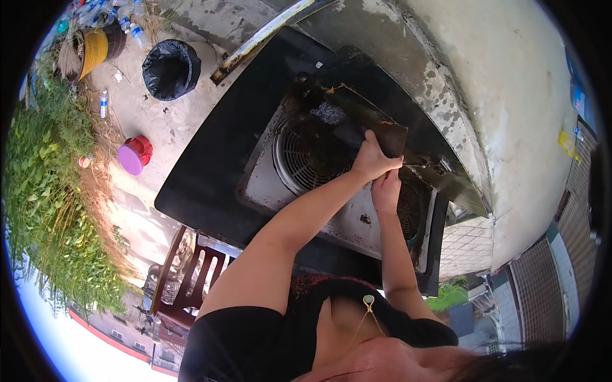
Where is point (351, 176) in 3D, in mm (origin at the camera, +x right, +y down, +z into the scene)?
(89, -32, 354)

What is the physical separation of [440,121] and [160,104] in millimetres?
1472

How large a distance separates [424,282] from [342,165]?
1.660ft

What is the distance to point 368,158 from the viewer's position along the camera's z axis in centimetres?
36.1

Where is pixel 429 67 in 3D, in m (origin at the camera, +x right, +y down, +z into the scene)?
(0.499, -0.502, 0.530)

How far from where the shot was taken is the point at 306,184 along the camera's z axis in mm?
437

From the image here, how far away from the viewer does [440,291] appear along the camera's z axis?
2933mm

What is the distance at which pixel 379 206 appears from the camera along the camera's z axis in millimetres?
384

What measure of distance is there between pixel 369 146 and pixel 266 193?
8.96 inches

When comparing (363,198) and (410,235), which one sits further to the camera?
(410,235)

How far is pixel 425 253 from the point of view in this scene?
1.939 feet

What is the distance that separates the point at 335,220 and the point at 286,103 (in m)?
0.306

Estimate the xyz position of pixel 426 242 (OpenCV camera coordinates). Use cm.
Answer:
(46.1, 17.9, 61.4)

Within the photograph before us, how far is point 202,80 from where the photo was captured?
0.762 m

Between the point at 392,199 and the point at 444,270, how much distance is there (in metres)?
2.550

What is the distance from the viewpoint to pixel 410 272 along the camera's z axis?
0.359m

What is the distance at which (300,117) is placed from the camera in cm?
45.8

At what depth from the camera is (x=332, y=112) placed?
44.2 centimetres

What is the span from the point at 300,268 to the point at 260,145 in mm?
256
